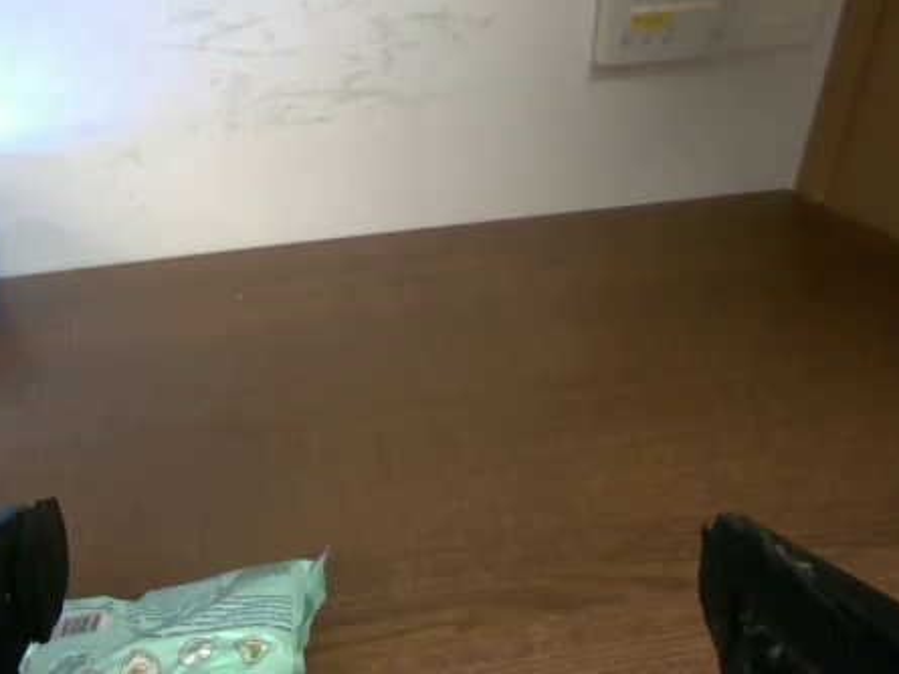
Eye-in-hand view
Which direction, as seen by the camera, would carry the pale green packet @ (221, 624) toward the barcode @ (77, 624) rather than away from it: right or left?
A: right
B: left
B: left
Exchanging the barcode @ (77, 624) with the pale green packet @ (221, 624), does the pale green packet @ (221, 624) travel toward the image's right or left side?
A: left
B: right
A: left
